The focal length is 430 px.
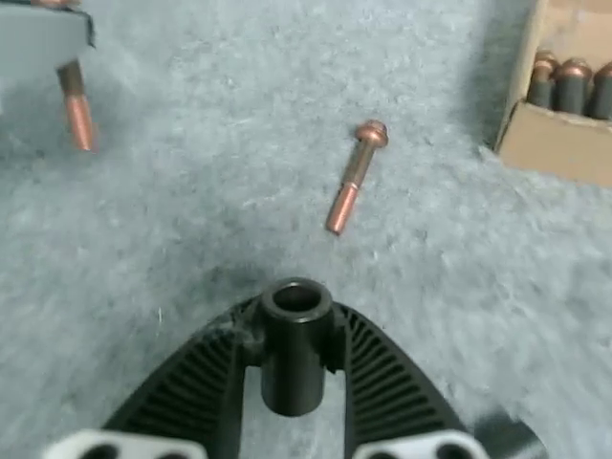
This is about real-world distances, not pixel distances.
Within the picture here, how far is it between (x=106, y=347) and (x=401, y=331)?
0.15 m

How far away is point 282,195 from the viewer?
0.871 feet

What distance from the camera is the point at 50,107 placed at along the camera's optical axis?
0.32 metres

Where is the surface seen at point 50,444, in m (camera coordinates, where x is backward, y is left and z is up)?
(-0.199, 0.124, -0.100)

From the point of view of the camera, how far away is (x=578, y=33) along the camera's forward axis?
323mm

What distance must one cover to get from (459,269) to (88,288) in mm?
204

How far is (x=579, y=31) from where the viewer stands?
32.4cm

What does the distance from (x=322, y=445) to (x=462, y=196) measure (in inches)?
6.17

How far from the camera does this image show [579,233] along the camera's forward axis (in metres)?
0.24

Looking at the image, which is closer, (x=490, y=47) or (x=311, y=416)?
(x=311, y=416)

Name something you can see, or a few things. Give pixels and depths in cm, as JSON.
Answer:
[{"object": "black tubular sleeve", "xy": [292, 354], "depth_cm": 11.2}]

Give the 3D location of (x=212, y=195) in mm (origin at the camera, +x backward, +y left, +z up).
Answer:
(-269, 66, 21)

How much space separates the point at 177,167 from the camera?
0.924ft

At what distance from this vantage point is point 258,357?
0.372 ft

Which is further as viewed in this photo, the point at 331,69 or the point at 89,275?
the point at 331,69

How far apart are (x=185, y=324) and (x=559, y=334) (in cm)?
18.8

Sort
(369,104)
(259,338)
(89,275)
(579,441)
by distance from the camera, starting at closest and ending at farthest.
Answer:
(259,338)
(579,441)
(89,275)
(369,104)

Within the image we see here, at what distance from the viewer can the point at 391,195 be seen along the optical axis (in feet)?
0.85
